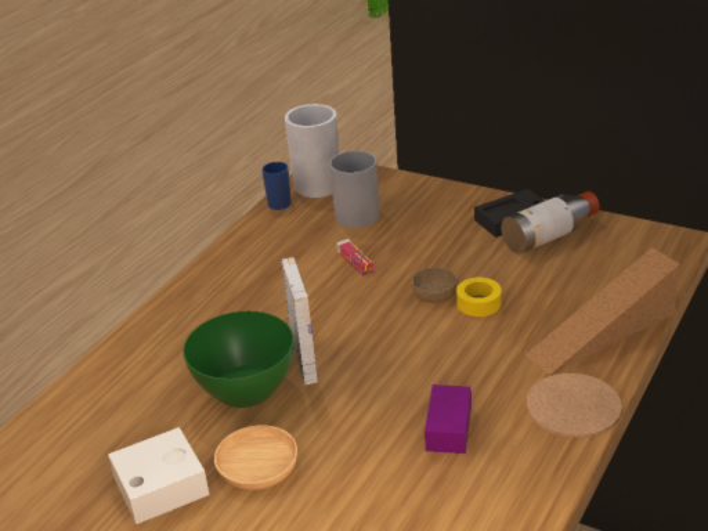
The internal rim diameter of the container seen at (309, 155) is 5.9 centimetres.
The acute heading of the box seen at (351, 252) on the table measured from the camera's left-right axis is 61°.
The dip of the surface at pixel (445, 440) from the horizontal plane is 89°.
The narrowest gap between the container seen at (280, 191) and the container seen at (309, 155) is 1.5 centimetres.
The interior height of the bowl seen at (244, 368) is 5.5 centimetres.
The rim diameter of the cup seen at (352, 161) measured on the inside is 5.6 centimetres.
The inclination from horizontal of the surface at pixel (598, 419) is 0°.
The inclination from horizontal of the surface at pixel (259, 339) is 65°.
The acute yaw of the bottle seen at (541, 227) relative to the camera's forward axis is 61°.
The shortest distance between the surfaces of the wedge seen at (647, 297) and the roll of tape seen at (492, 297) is 7.9 centimetres.
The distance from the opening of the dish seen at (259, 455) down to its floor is 1.1 centimetres.
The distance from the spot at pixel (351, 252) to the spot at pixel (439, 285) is 12.1 centimetres.
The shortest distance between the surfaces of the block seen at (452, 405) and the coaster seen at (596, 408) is 5.5 centimetres.
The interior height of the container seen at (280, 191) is 5.3 centimetres.
